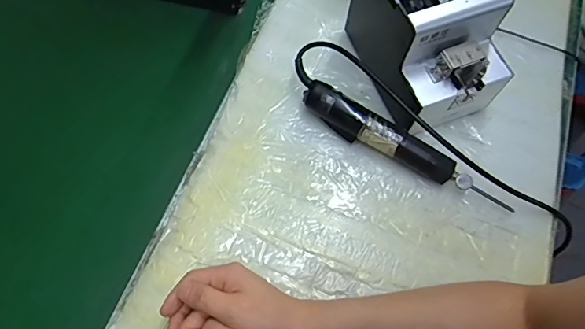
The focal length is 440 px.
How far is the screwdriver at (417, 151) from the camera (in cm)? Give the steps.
Edges: (306, 89), (510, 211)
True size across the view: about 28.6 cm
Size in the image = sqrt((510 - 306)^2 + (211 - 89)^2) = 238 px
Depth = focal length * true size / size in the image = 440 * 28.6 / 238 = 52.9 cm
